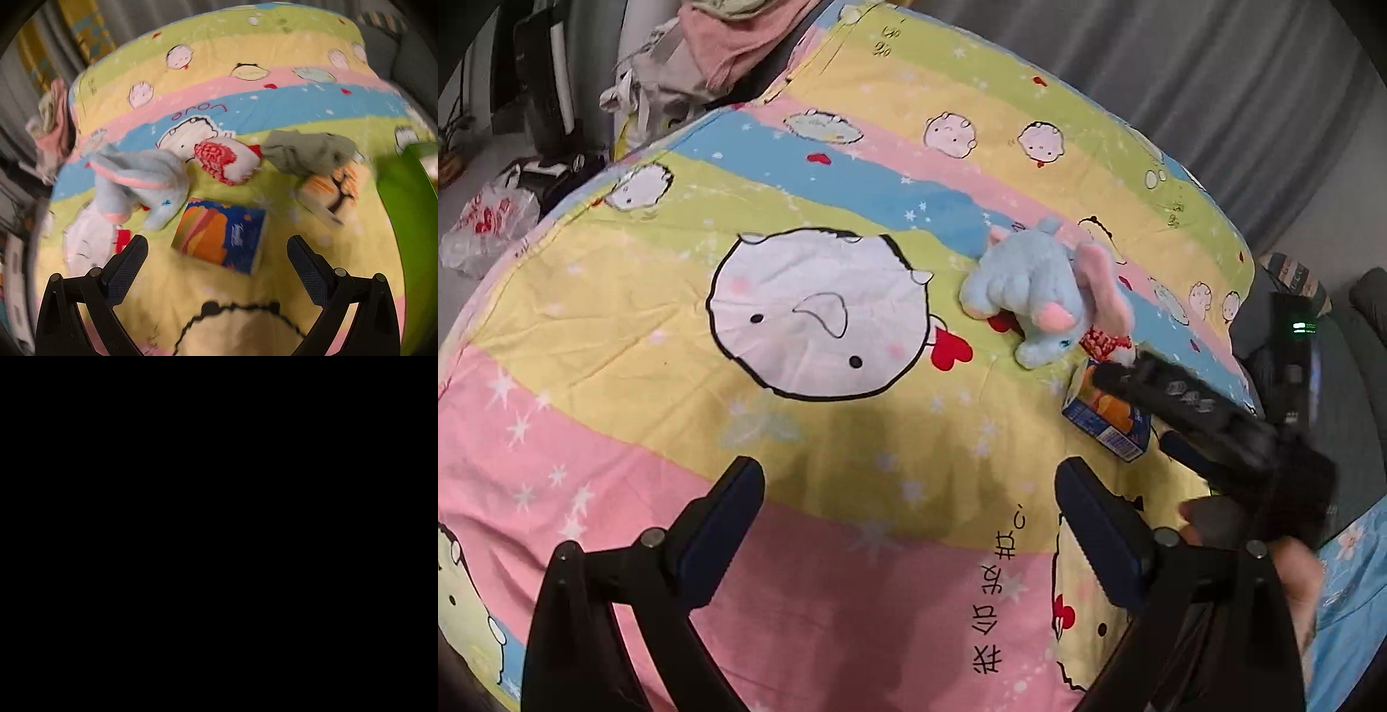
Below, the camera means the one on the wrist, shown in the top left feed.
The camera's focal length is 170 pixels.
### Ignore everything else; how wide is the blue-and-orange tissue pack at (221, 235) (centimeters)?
4.9 cm.

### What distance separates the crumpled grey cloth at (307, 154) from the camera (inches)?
4.4 in.

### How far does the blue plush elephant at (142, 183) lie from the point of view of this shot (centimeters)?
11.0 cm.

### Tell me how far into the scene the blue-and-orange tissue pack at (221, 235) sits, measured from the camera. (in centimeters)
12.6 cm.

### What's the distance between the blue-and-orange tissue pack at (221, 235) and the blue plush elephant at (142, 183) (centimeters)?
7.0 cm.

